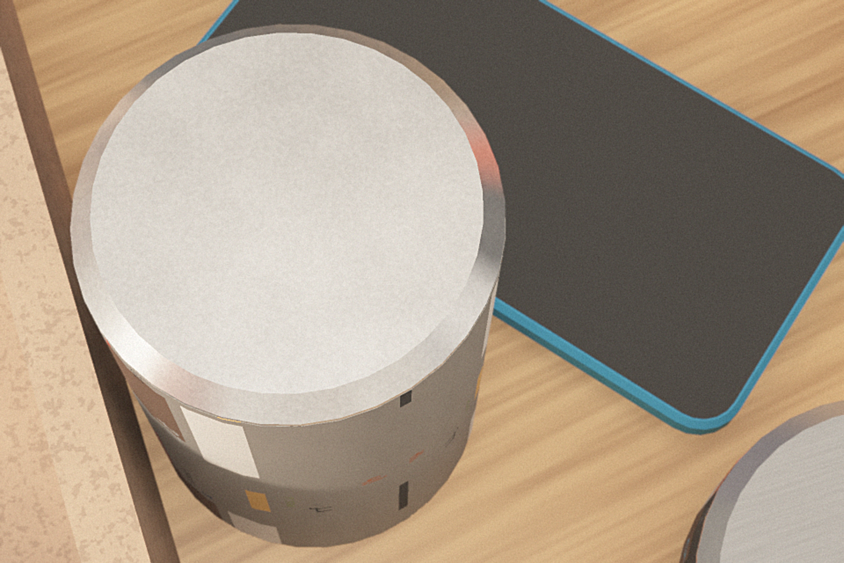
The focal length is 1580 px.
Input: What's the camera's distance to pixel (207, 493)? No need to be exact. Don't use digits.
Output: three hundred thirty millimetres
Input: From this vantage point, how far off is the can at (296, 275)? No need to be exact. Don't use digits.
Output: two hundred sixty-one millimetres
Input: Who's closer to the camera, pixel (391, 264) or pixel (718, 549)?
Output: pixel (391, 264)
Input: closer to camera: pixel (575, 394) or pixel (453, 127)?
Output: pixel (453, 127)
